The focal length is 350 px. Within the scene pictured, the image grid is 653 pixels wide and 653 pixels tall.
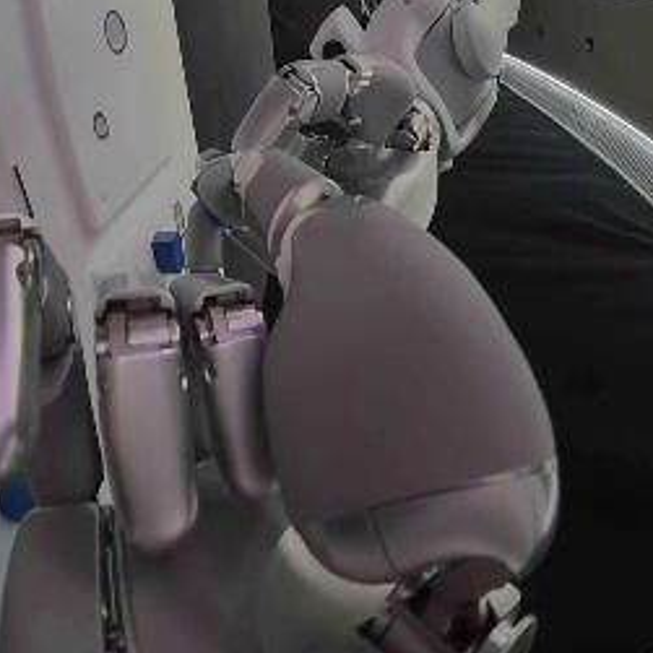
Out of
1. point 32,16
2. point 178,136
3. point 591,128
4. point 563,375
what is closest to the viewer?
point 32,16

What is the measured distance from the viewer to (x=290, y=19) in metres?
1.091

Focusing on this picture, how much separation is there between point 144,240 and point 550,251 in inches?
51.65

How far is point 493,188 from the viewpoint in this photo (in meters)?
1.398

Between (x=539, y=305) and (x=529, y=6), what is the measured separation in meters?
1.951

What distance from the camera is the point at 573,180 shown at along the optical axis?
4.475ft

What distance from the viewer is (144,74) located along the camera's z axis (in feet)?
0.603

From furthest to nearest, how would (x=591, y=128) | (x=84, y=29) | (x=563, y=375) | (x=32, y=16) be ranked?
(x=591, y=128) > (x=563, y=375) > (x=84, y=29) > (x=32, y=16)

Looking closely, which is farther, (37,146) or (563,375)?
(563,375)

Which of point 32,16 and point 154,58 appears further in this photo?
point 154,58

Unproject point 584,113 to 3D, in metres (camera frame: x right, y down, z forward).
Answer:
(1.463, -0.855, 1.490)

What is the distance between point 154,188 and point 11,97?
0.125m

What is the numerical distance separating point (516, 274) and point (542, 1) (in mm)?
1729

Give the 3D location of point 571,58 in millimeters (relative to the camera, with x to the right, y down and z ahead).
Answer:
(1469, -1146, 1495)

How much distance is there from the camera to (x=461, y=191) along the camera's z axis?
1417 millimetres

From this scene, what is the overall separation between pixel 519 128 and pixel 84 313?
2.230 metres

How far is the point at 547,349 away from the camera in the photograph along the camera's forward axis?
890 mm

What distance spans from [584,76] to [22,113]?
2293mm

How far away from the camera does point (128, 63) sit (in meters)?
0.164

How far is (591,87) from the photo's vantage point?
4.566 ft

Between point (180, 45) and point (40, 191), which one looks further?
point (180, 45)

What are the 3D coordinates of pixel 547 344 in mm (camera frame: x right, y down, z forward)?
(626, 65, 898)

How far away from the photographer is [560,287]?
1010 mm
